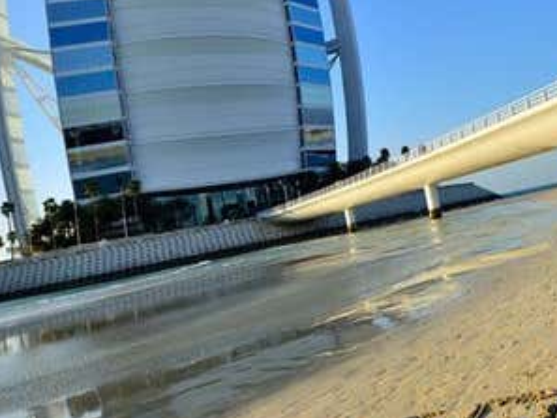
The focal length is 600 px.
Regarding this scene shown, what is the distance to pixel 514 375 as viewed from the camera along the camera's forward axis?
5884 millimetres

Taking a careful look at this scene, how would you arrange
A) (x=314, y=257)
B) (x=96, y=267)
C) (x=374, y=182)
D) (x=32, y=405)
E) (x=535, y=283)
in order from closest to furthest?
(x=535, y=283), (x=32, y=405), (x=314, y=257), (x=374, y=182), (x=96, y=267)

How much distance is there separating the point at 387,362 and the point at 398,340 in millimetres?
1276

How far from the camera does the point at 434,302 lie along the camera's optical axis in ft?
39.1

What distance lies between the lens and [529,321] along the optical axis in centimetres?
794

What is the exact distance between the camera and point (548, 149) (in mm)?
45477

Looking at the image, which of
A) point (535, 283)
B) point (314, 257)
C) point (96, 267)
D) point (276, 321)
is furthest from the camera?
point (96, 267)

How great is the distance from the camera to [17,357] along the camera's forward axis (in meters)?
22.8

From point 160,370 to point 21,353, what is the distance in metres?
12.0

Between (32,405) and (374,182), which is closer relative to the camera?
(32,405)

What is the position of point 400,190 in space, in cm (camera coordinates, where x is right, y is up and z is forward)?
(1387, 204, 6654)

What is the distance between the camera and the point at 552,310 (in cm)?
813

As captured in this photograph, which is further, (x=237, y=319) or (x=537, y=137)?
(x=537, y=137)

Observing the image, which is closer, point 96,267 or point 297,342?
point 297,342

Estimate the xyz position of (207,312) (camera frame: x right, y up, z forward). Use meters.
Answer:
(-2.01, -3.32, 22.30)

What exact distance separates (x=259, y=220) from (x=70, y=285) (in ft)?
71.5

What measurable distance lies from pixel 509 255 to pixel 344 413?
11037 millimetres

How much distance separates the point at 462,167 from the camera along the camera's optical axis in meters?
56.5

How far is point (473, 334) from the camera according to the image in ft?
26.8

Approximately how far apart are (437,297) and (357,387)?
547 centimetres

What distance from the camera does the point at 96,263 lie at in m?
78.2

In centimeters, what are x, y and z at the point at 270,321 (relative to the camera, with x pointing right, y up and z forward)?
(4, -268, 1585)

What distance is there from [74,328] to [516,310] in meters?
22.4
